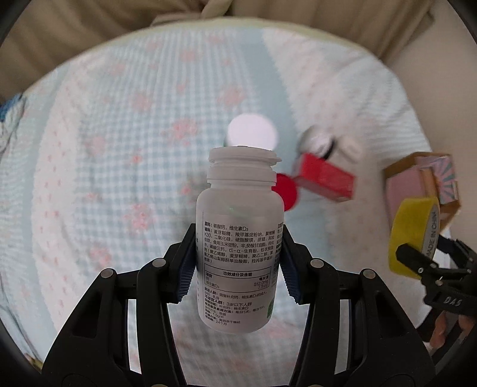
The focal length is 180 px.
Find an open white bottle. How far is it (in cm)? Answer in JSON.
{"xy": [240, 249], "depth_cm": 8.1}
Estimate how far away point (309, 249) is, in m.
0.241
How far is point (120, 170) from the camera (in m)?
0.235
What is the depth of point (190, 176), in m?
0.247
